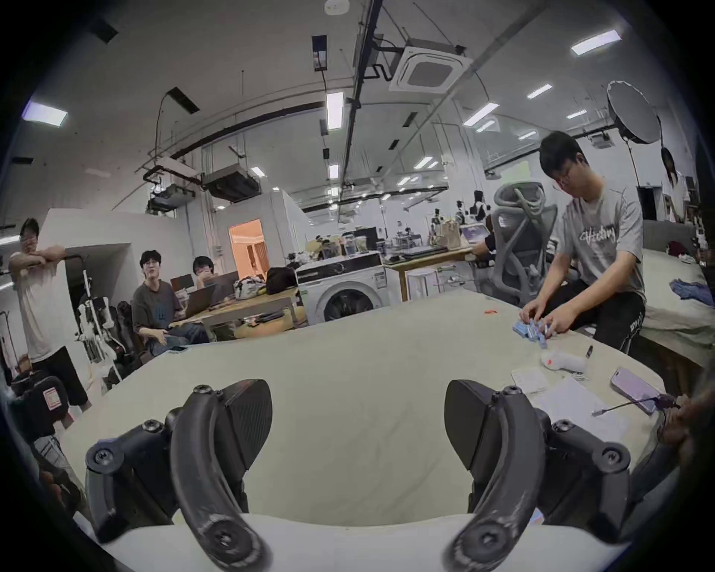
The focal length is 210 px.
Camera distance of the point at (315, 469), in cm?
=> 28.4 centimeters
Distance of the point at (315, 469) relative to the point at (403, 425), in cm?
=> 19.1 centimeters
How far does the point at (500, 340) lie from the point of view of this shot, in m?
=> 0.544 meters
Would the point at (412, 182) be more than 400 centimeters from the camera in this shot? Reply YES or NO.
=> YES
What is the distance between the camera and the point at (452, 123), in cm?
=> 490.4 centimeters
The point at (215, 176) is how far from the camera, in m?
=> 3.985 meters
